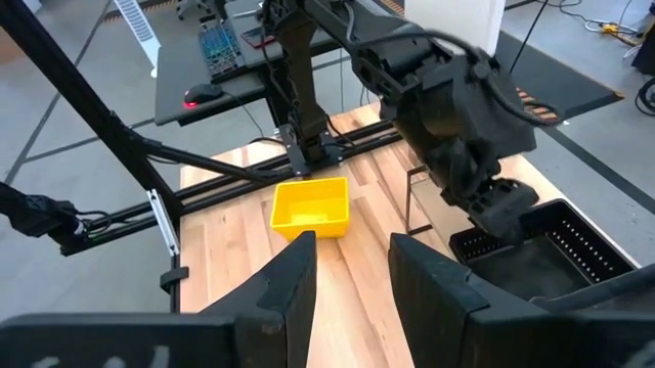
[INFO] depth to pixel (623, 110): 204 centimeters
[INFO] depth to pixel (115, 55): 391 centimeters
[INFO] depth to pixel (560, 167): 184 centimeters
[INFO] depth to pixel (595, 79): 229 centimeters
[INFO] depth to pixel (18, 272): 197 centimeters
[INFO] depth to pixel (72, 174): 255 centimeters
